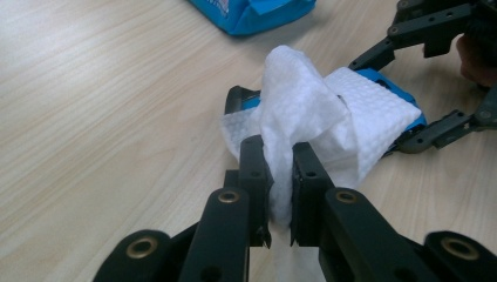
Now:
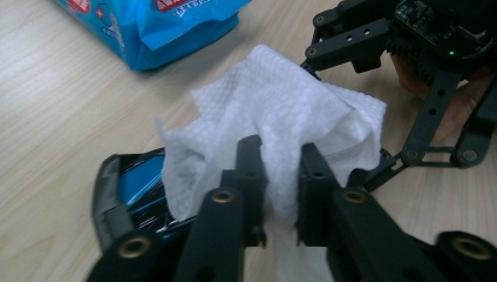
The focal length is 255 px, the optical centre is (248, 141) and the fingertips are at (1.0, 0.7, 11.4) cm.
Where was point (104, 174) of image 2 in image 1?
[233, 97]
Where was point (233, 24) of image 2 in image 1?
[310, 8]
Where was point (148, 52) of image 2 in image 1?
[252, 17]
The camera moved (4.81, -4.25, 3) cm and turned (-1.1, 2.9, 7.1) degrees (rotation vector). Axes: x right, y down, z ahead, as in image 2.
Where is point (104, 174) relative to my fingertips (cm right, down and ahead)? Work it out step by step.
In image 1: (233, 97)
Lens distortion: small
Corrected for the turn = (233, 97) rotated by (1.1, -2.9, -7.1) degrees = (214, 95)
Shift in x = 214 − 104 = 110 px
Pixels from centre = 214 − 248 = -34 px
Depth = (focal length × move right − pixels from centre × move ahead) / shift = (255 × 4.81 − (-34) × 3) / 110 = (1226.55 − (-102)) / 110 = 1328.55 / 110 = 12.1 cm
Right of the camera = (x − centre x) × depth / focal length = (104 − 248) × 12.1 / 255 = -6.8 cm
Down from the camera = (y − centre y) × depth / focal length = (174 − 141) × 12.1 / 255 = 1.6 cm
From the fingertips = (right, down, depth) − fingertips = (-6.8, 1.6, 12.1) − (1.0, 0.7, 11.4) = (-7.8, 0.9, 0.7) cm
Would closing now pinch that exact spot? no
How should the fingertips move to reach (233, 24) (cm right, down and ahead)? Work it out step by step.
In image 1: (310, 8)
Lens distortion: small
Corrected for the turn = (310, 8) rotated by (1.1, -2.9, -7.1) degrees = (280, -3)
Shift in x = 280 − 233 = 47 px
Pixels from centre = 280 − 248 = 32 px
Depth = (focal length × move right − pixels from centre × move ahead) / shift = (255 × 4.81 − 32 × 3) / 47 = (1226.55 − 96) / 47 = 1130.55 / 47 = 24.1 cm
Right of the camera = (x − centre x) × depth / focal length = (233 − 248) × 24.1 / 255 = -1.4 cm
Down from the camera = (y − centre y) × depth / focal length = (24 − 141) × 24.1 / 255 = -11.1 cm
From the fingertips = (right, down, depth) − fingertips = (-1.4, -11.1, 24.1) − (1.0, 0.7, 11.4) = (-2.4, -11.8, 12.7) cm
Would closing now pinch that exact spot? no
